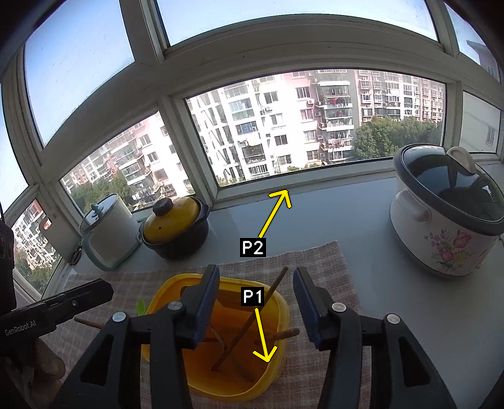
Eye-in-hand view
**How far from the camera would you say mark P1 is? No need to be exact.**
Mark P1 sits 222 mm from the camera.

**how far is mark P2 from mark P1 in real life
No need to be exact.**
Between mark P1 and mark P2, the distance is 417 mm.

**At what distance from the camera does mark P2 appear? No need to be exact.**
The camera is separated from mark P2 by 526 mm.

